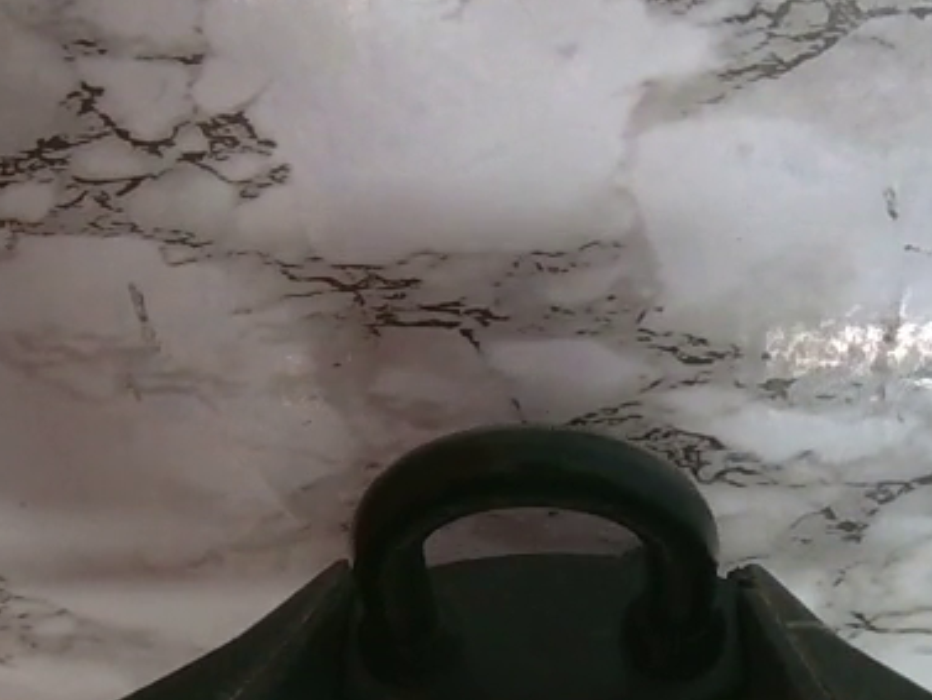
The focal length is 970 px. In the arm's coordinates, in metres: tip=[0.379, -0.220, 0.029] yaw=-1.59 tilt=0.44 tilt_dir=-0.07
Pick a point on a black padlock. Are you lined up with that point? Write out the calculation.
Black padlock: at (542, 696)
Going straight down, the gripper lands at: (553, 584)
Error right in the image ≈ -0.002 m
Error up in the image ≈ -0.005 m
Image right, in the arm's axes = (cos(yaw), sin(yaw)) = (cos(-1.59), sin(-1.59)) = (-0.019, -1.000)
Image up, in the arm's axes = (-sin(yaw), cos(yaw)) = (1.000, -0.019)
Move = error right · image right + error up · image up = -0.002 · (-0.019, -1.000) + (-0.005) · (1.000, -0.019) = (-0.005, 0.002) m
Target = tip + move = (0.379, -0.220) + (-0.005, 0.002) = (0.374, -0.218) m
Distance to move = √((-0.005)² + 0.002²) = 0.005 m
Lined up (within 0.02 m)? 0.005 < 0.02, so yes
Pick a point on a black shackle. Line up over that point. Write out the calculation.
Black shackle: at (498, 468)
Going straight down, the gripper lands at: (553, 584)
Error right in the image ≈ -0.006 m
Error up in the image ≈ 0.031 m
Image right, in the arm's axes = (cos(yaw), sin(yaw)) = (cos(-1.59), sin(-1.59)) = (-0.019, -1.000)
Image up, in the arm's axes = (-sin(yaw), cos(yaw)) = (1.000, -0.019)
Move = error right · image right + error up · image up = -0.006 · (-0.019, -1.000) + 0.031 · (1.000, -0.019) = (0.031, 0.005) m
Target = tip + move = (0.379, -0.220) + (0.031, 0.005) = (0.410, -0.215) m
Distance to move = √(0.031² + 0.005²) = 0.031 m
Already lined up (within 0.02 m)? 0.031 ≥ 0.02, so no
